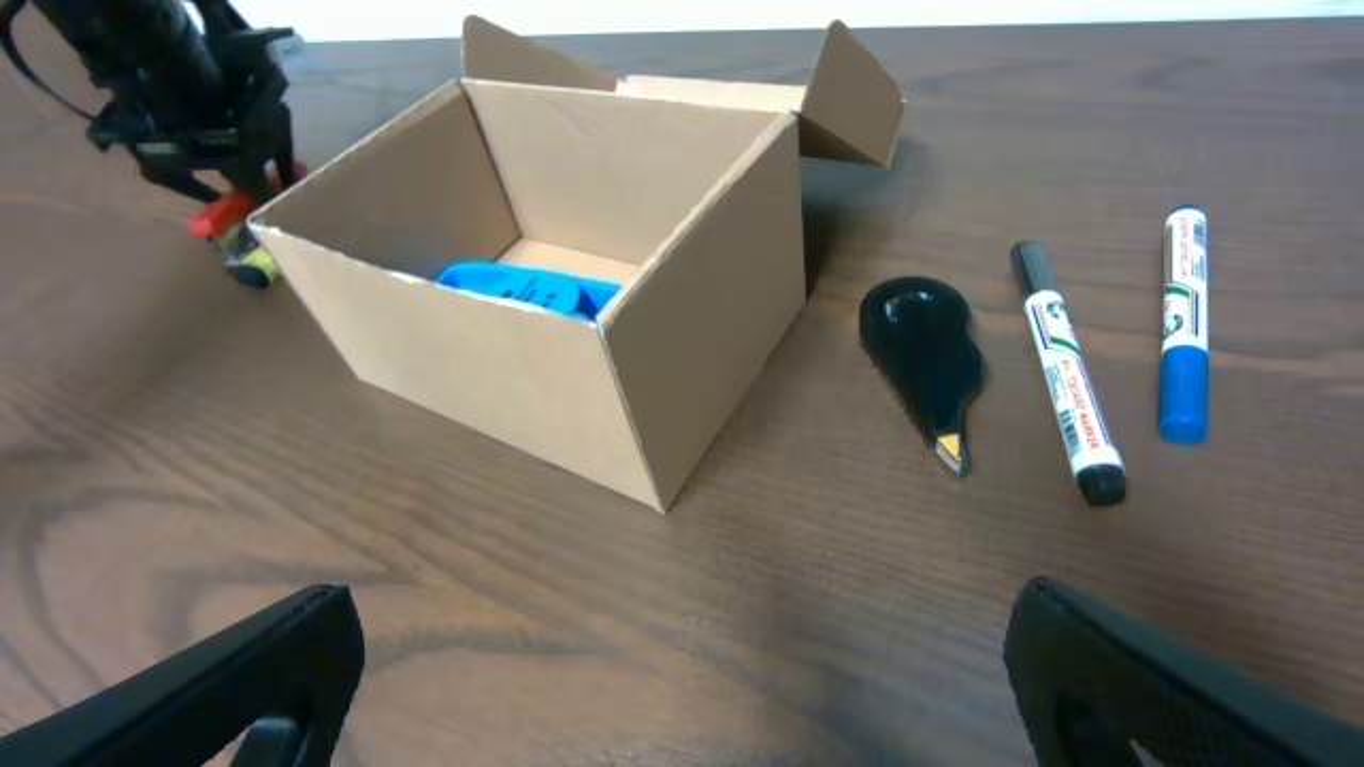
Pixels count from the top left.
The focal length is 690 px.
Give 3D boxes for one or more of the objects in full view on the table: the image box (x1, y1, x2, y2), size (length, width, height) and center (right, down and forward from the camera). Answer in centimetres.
black whiteboard marker: [1010, 241, 1125, 505]; [13.3, 1.5, 1.6]; [15.0, -0.9, 27.9] cm

